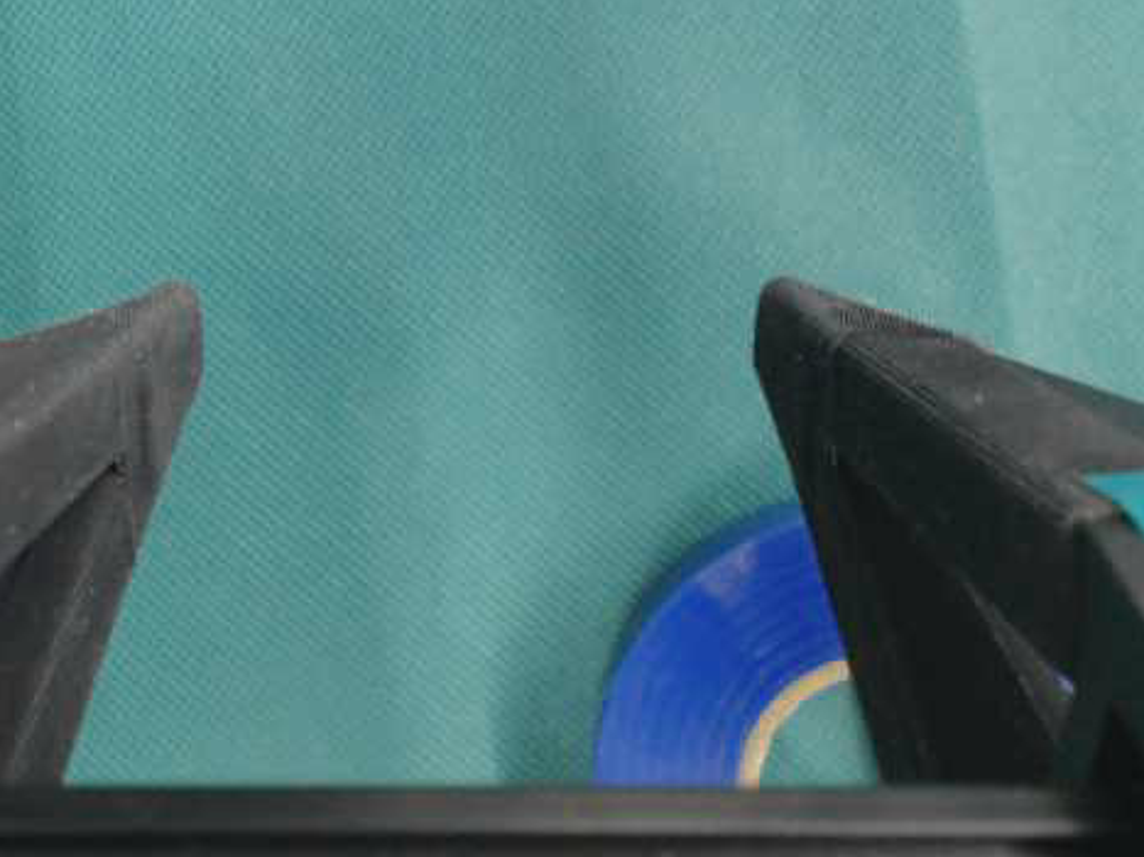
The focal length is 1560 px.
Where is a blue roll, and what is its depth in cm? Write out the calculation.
Pixel: (736, 642)
Edge pixels: (650, 603), (785, 720)
Size in pixels = √((785 − 650)² + (720 − 603)²) = 179 px
True size ≈ 2.3 cm
Depth = focal length × true size / size in pixels = 1560 × 2.3 / 179 = 20.0 cm
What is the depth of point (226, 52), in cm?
23.2
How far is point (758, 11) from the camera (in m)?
0.228
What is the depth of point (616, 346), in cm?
22.7
